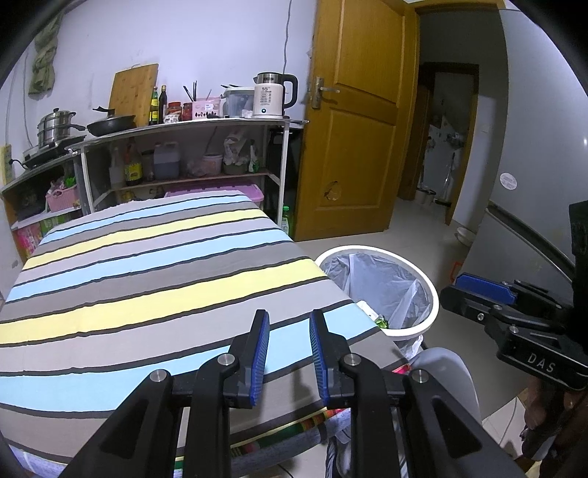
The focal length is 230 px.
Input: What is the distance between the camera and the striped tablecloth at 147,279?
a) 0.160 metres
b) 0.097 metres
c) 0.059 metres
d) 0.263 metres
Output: d)
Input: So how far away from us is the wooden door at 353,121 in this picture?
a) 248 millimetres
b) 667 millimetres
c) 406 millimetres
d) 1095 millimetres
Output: d)
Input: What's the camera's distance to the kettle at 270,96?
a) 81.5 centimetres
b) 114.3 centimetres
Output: a)
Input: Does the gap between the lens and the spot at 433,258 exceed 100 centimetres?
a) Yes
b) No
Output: a)
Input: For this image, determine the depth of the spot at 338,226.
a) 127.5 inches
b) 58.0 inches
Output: b)
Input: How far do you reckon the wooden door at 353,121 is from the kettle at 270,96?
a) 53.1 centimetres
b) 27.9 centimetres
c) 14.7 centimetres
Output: a)
